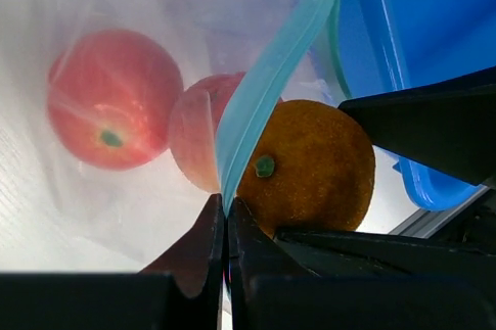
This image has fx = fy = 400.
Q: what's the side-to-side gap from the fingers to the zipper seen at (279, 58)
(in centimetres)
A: My estimate is 1.6 cm to the right.
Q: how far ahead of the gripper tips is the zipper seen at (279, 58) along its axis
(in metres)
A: About 0.025 m, forward only.
